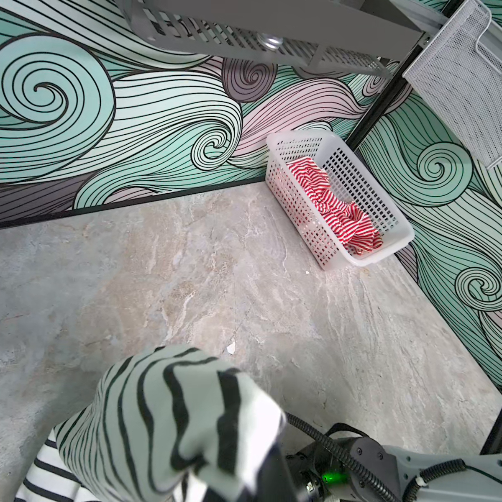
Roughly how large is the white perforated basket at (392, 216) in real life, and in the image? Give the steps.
Actual span: about 33.9 cm
Opposite edges: (290, 130), (376, 262)
Span in the image = sqrt((376 - 290)^2 + (262 - 130)^2) = 158 px
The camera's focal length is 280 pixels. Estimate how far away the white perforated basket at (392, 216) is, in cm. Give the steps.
Distance from the camera = focal length * actual span / span in the image = 280 * 33.9 / 158 = 60.1 cm
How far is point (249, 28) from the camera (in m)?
0.252
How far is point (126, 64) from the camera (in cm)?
37.4
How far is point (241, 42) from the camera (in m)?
0.262
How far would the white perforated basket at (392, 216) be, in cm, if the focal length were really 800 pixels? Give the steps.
Distance from the camera = focal length * actual span / span in the image = 800 * 33.9 / 158 = 171.6 cm
